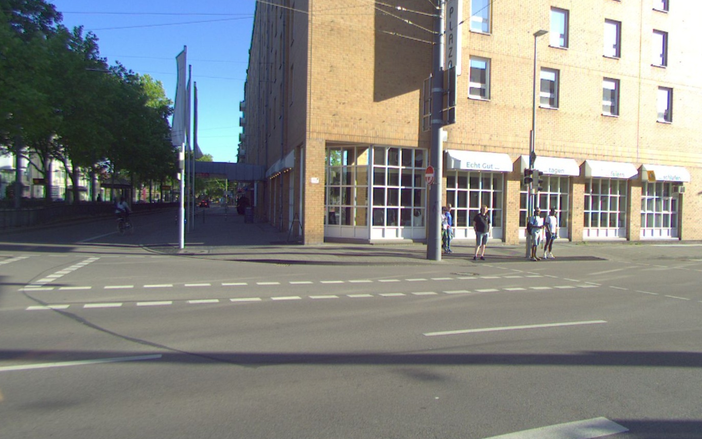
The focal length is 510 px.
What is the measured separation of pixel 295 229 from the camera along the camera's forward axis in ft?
72.3

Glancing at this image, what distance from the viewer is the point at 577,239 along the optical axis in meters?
23.8

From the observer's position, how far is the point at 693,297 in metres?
9.46

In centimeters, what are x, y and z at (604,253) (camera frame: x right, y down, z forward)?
(985, 129, 1945)

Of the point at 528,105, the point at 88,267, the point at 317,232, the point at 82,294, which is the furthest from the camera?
the point at 528,105

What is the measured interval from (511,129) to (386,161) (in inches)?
241

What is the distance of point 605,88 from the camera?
24307mm

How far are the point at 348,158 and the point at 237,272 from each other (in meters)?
11.5

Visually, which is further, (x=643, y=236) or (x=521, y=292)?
(x=643, y=236)

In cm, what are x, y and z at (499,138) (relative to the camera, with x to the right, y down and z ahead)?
(649, -340, 2199)

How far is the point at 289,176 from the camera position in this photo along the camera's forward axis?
25.7 m

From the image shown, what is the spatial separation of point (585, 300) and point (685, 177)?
71.3 ft

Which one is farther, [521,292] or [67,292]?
[521,292]

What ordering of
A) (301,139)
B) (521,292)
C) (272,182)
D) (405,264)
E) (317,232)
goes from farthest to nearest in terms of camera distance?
1. (272,182)
2. (301,139)
3. (317,232)
4. (405,264)
5. (521,292)

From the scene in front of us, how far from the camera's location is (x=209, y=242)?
66.3 ft

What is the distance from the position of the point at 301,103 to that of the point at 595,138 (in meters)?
14.1

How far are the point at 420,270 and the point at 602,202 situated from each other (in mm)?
15381

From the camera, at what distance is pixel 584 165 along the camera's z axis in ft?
78.0

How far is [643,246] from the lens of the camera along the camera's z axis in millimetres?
22231

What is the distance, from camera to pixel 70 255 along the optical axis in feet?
49.9

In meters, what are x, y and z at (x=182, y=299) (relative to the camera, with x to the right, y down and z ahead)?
(-2.69, 1.23, 8.35)

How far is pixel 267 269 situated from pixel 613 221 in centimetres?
1946

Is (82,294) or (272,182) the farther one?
(272,182)
